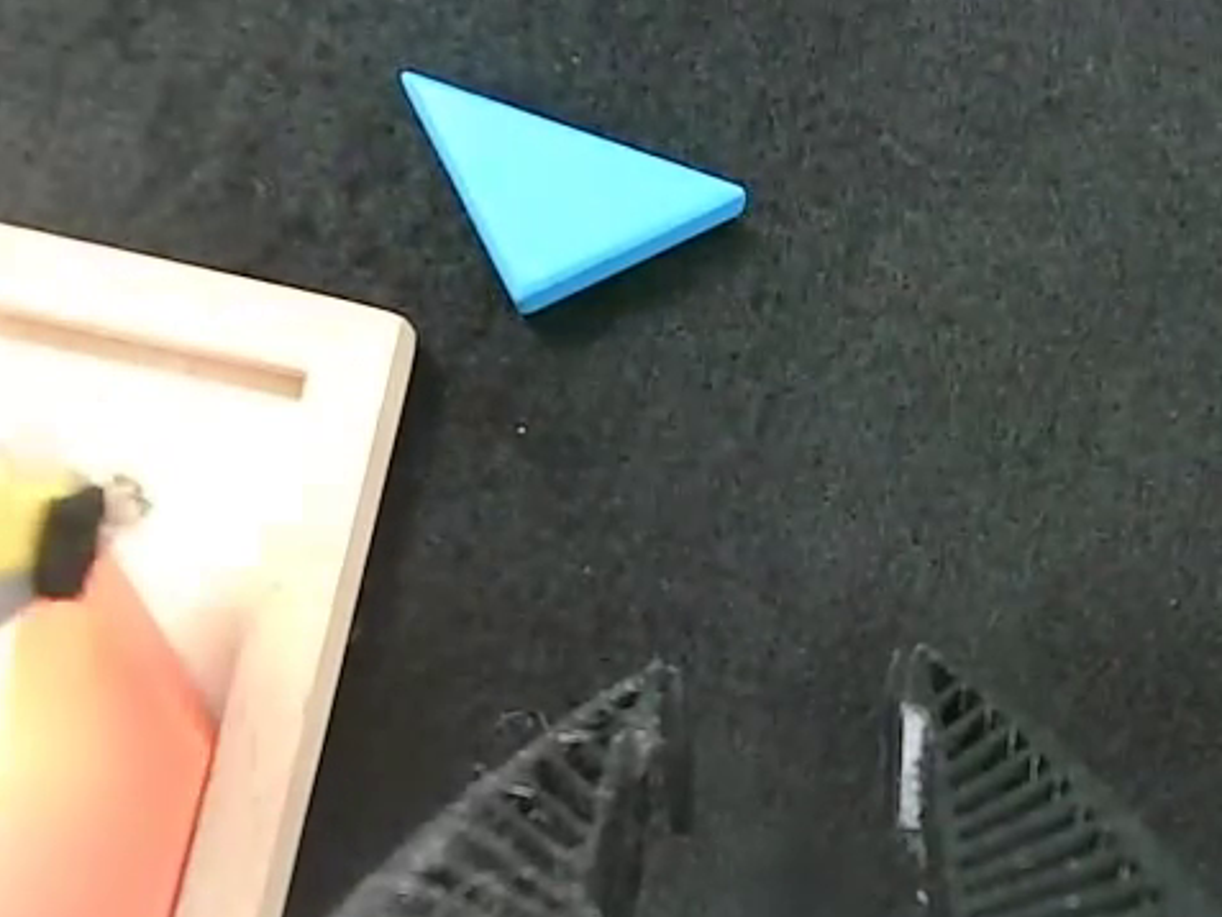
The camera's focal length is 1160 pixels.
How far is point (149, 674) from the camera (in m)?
0.147
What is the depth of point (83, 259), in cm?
15.0
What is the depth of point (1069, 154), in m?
0.170
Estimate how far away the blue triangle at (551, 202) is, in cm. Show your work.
Physical size ~ 2.6 cm
Endpoints: (515, 309), (577, 128)
Apparent size = sqrt((577 - 515)**2 + (309 - 128)**2) = 191 px
Distance = focal length * physical size / apparent size = 1160 * 2.6 / 191 = 15.8 cm
